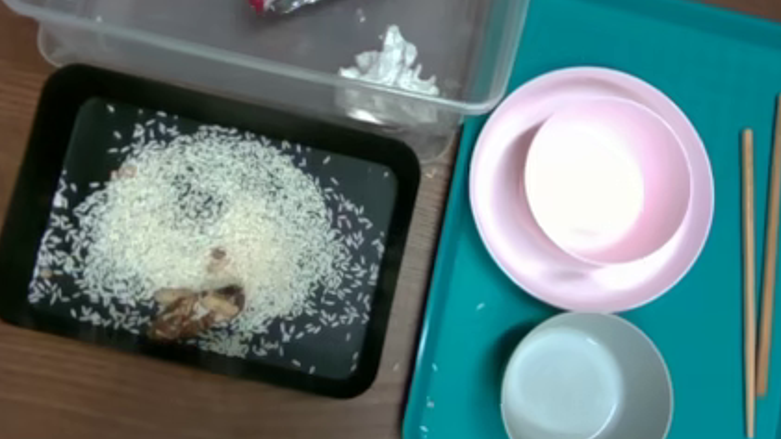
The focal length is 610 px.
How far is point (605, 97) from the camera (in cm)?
42.1
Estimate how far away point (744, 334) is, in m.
0.46
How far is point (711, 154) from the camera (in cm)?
47.5
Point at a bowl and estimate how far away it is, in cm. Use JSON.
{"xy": [587, 399], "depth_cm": 45.0}
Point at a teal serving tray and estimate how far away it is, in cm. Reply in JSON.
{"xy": [475, 430], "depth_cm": 44.7}
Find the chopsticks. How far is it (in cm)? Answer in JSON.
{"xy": [748, 282], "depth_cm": 46.4}
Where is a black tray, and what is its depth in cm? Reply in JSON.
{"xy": [10, 225], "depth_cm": 40.8}
